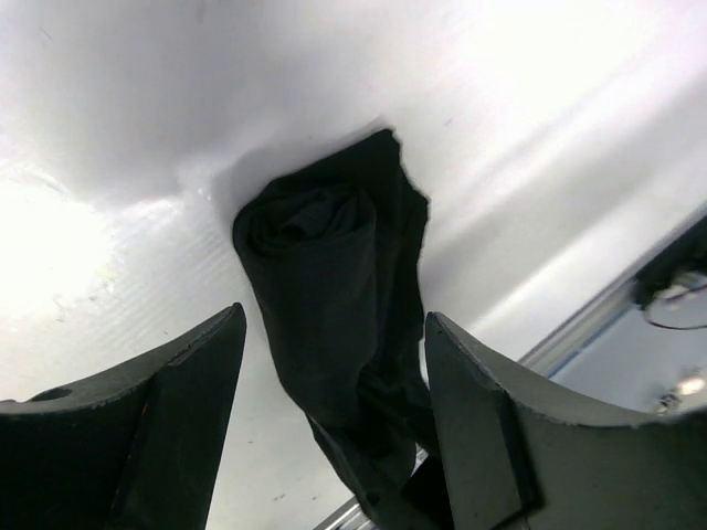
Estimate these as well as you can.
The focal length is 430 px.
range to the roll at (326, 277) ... 20 cm.
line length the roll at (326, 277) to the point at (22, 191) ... 12 cm.
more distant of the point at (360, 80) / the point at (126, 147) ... The point at (360, 80).
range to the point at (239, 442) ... 29 cm.
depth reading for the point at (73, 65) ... 15 cm.
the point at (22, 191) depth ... 16 cm.
